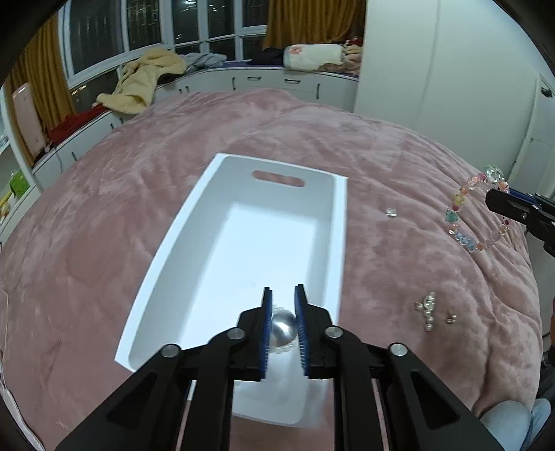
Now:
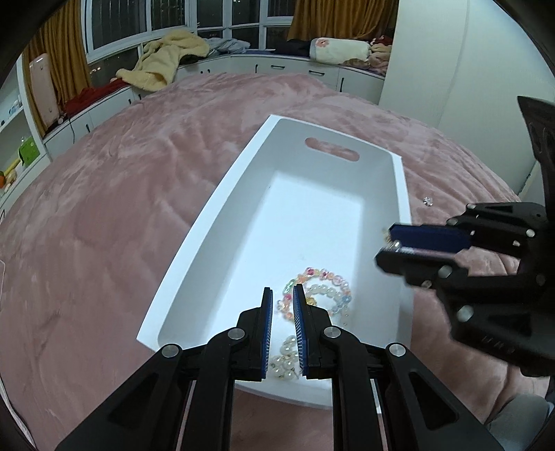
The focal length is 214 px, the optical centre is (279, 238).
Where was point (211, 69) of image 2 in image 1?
[189, 86]
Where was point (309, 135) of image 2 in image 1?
[254, 168]
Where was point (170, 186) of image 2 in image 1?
[142, 225]
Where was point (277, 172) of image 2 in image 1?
[234, 203]
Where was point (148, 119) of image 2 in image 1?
[126, 150]
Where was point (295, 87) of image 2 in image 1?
[262, 105]
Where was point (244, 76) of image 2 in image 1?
[215, 95]
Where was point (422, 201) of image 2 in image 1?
[384, 213]
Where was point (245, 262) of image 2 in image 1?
[205, 291]
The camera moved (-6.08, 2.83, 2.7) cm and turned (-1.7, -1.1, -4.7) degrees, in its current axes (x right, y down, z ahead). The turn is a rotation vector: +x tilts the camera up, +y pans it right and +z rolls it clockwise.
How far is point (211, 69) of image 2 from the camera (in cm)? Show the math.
Same point in image 1: (189, 86)
Lens distortion: too large to triangulate
Depth ≈ 136.5 cm
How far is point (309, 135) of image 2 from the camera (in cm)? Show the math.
Same point in image 1: (254, 168)
Lens distortion: too large to triangulate
Depth ≈ 26.0 cm
